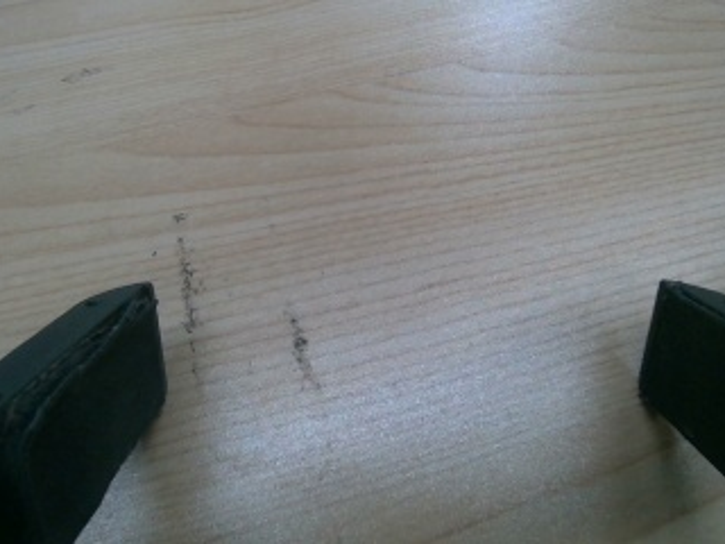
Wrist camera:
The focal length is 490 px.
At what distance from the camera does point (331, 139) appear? Its depth is about 12.4 centimeters.
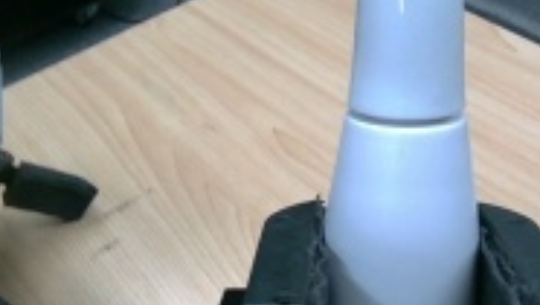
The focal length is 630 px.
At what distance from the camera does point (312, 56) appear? Its depth is about 42.9 centimeters.
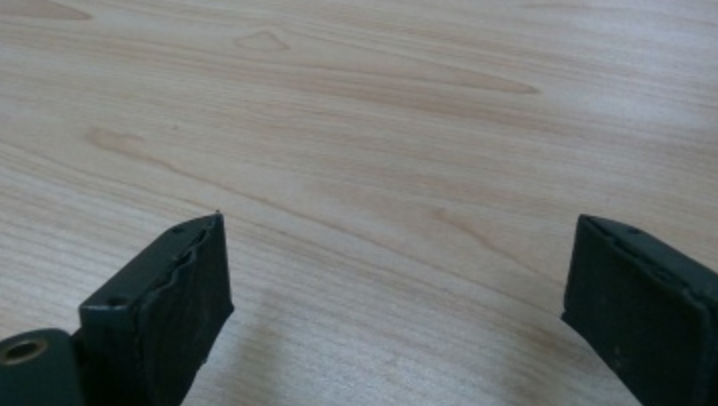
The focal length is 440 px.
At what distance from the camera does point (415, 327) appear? Its depth is about 10.9 centimeters.
